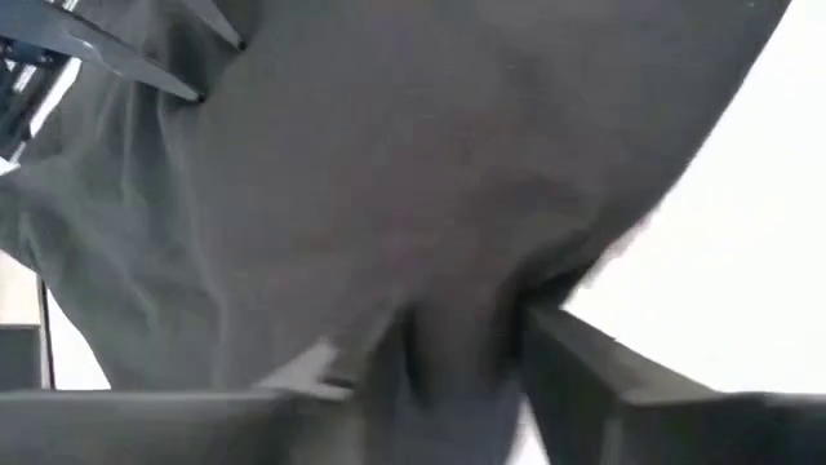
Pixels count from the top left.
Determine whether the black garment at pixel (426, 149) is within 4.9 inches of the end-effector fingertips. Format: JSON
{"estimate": true}
